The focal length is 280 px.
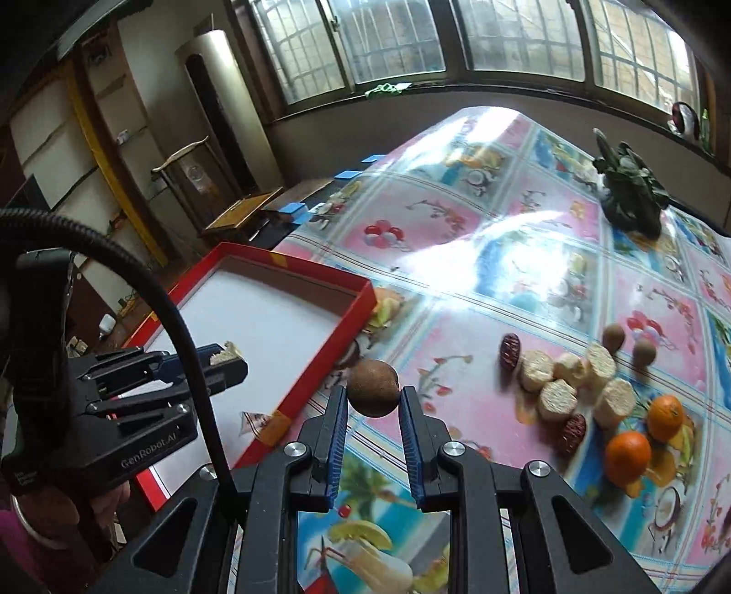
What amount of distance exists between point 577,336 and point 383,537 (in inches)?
8.05

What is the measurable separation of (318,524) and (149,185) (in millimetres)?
2016

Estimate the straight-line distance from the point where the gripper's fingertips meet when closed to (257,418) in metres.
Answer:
0.090

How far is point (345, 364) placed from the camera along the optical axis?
225 mm

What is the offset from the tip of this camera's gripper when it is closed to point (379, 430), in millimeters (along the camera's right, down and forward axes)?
(7, 35, 53)

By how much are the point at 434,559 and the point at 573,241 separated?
0.329 m

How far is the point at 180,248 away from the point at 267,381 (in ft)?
6.319

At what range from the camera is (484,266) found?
25.7 cm

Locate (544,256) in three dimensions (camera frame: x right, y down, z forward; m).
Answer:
(0.184, -0.071, 0.246)

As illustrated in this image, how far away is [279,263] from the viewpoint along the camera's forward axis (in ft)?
0.986

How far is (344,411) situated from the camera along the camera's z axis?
0.106 m

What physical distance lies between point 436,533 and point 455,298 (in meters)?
0.187

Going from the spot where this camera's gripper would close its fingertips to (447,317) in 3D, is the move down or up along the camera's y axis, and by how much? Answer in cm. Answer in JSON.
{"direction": "up", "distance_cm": 4.2}

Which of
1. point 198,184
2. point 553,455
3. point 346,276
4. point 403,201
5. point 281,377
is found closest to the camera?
point 553,455

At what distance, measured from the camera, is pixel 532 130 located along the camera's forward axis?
1.138 ft

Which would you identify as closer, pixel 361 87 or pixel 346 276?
pixel 346 276

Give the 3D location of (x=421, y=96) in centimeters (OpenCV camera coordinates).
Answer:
(24.7, -104.5, 96.3)

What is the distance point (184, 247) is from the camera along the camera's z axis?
63.83 inches

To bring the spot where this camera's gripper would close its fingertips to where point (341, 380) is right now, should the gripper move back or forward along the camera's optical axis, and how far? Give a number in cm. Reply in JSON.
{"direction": "forward", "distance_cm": 8.6}

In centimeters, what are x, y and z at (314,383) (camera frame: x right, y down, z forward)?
(-4.0, 4.3, 20.3)

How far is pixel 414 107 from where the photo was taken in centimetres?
102.4

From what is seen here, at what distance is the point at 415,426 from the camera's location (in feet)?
0.296

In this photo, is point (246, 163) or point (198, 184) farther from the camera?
point (246, 163)

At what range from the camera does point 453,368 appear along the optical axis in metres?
0.198

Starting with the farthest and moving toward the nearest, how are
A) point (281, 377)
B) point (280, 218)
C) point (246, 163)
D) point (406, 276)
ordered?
point (246, 163), point (280, 218), point (406, 276), point (281, 377)

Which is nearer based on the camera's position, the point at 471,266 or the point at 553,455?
the point at 553,455

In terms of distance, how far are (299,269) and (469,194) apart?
0.755 ft
